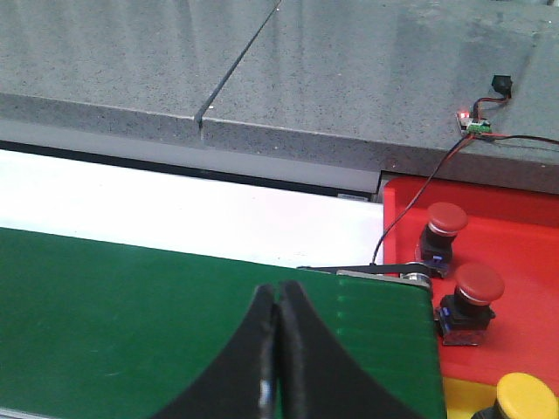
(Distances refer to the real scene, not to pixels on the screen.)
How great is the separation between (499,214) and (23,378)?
49.6cm

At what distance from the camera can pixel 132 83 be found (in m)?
0.56

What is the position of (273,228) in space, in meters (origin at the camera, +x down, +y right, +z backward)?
(0.034, -0.003, -0.504)

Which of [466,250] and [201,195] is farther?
[201,195]

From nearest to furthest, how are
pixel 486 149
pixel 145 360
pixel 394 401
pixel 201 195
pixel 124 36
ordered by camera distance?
pixel 394 401
pixel 145 360
pixel 486 149
pixel 201 195
pixel 124 36

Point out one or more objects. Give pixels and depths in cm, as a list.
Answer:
- yellow button (524, 396): 27.7 cm
- red tray (515, 236): 49.8 cm
- grey stone counter (261, 79): 58.6 cm
- small circuit board (473, 125): 48.0 cm

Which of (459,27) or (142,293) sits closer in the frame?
(142,293)

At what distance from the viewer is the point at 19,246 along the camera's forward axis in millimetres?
378

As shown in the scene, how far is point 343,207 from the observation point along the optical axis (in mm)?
535

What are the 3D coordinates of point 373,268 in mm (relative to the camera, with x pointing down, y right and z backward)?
(60, 84, -376)

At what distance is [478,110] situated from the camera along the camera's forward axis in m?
0.51

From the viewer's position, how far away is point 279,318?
9.2 centimetres

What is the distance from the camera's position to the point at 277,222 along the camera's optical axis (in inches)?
20.14

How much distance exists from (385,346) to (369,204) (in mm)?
250

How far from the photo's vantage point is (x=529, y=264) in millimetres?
465

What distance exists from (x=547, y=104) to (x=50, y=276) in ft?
1.97

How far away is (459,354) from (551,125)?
309 mm

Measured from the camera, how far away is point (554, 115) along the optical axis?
0.54 m
